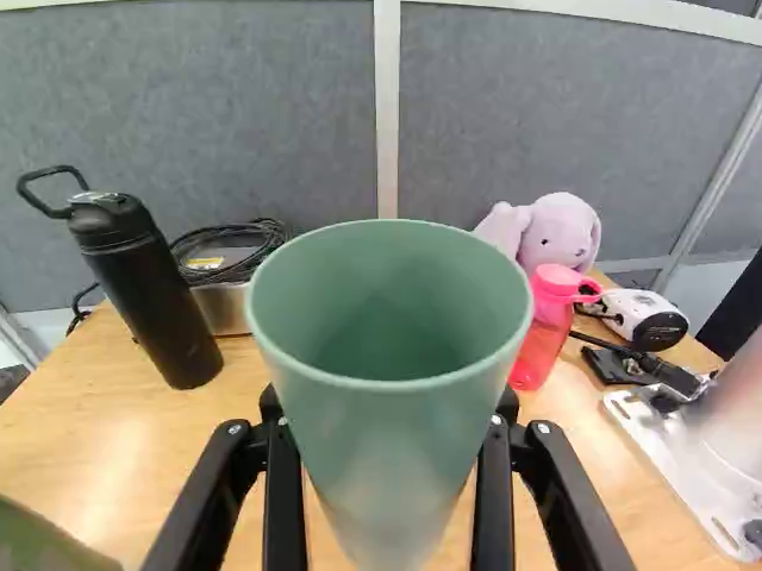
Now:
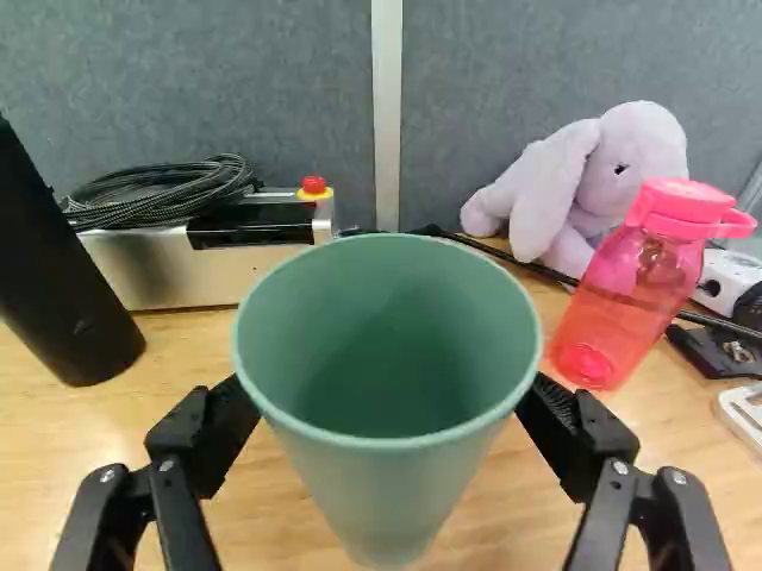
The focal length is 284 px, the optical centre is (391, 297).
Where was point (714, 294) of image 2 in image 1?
[620, 324]
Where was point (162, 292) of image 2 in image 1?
[230, 323]
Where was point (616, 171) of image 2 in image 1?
[542, 243]
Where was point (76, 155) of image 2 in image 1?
[153, 215]
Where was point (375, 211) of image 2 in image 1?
hidden
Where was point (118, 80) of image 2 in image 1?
[190, 165]
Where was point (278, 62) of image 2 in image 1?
[307, 152]
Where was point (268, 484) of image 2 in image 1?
hidden
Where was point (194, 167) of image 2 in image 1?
[242, 227]
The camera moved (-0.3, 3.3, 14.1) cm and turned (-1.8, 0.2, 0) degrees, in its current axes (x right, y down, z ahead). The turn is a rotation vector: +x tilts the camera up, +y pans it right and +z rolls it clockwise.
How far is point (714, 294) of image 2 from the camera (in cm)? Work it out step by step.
Same point in image 1: (620, 324)
Lens distortion: too large to triangulate
Depth by eye ≈ 32.2 cm
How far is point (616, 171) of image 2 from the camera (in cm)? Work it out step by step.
Same point in image 1: (542, 243)
Lens distortion: small
Corrected for the turn = (542, 243) rotated by (1.8, -0.2, 0) degrees = (542, 234)
Disparity in x = 542 − 616 = -74 px
Pixels from centre = 542 − 391 = 151 px
Depth = (focal length × move right − pixels from centre × move ahead) / disparity = (284 × (-0.3) − 151 × 14.1) / (-74) = (-85.2 − 2129.1) / (-74) = -2214.3 / (-74) = 29.9 cm
